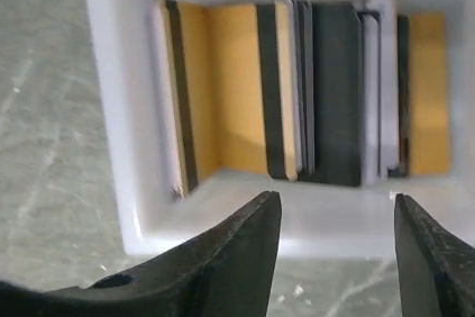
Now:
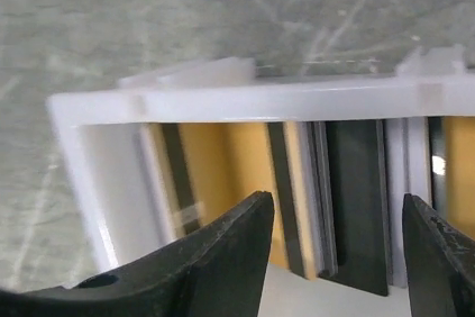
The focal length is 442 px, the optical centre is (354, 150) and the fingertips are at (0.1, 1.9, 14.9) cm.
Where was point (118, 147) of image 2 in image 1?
[133, 24]
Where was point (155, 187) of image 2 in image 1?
[161, 66]
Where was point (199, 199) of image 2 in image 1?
[190, 91]
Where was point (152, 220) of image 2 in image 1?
[153, 106]
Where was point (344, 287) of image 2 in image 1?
[320, 185]
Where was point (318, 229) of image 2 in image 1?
[299, 123]
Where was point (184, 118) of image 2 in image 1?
out of view
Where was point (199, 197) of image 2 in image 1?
[191, 89]
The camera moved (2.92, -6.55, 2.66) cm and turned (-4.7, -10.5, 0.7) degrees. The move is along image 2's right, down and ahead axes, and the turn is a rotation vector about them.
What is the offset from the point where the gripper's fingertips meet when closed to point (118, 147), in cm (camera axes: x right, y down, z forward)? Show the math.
Same point in image 1: (133, 24)
Lens distortion: small
With the camera's turn undone = (133, 24) rotated by (4.7, 10.5, -0.7) degrees = (221, -4)
Disparity in y = -4 - 147 = -151 px
Pixels from centre = -4 - 150 = -154 px
Depth = (focal length * move down - pixels from centre * move ahead) / disparity = (442 * (-6.55) - (-154) * 2.66) / (-151) = (-2895.1 - (-409.64)) / (-151) = -2485.46 / (-151) = 16.5 cm
Right of the camera = (x - centre x) * depth / focal length = (118 - 354) * 16.5 / 442 = -8.8 cm
Down from the camera = (y - centre y) * depth / focal length = (147 - 150) * 16.5 / 442 = -0.1 cm
Offset = (right, down, depth) - fingertips = (-8.8, -0.1, 16.5) - (0.1, 1.9, 14.9) = (-8.9, -2.0, 1.6) cm
Between the fingers? no
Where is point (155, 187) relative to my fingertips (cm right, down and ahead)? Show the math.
Same point in image 1: (161, 66)
Lens distortion: small
With the camera's turn undone = (161, 66) rotated by (4.7, 10.5, -0.7) degrees = (248, 36)
Disparity in y = 36 - 187 = -151 px
Pixels from centre = 36 - 150 = -114 px
Depth = (focal length * move down - pixels from centre * move ahead) / disparity = (442 * (-6.55) - (-114) * 2.66) / (-151) = (-2895.1 - (-303.24)) / (-151) = -2591.86 / (-151) = 17.2 cm
Right of the camera = (x - centre x) * depth / focal length = (155 - 354) * 17.2 / 442 = -7.7 cm
Down from the camera = (y - centre y) * depth / focal length = (187 - 150) * 17.2 / 442 = 1.4 cm
Offset = (right, down, depth) - fingertips = (-7.7, 1.4, 17.2) - (0.1, 1.9, 14.9) = (-7.8, -0.5, 2.3) cm
Between the fingers? no
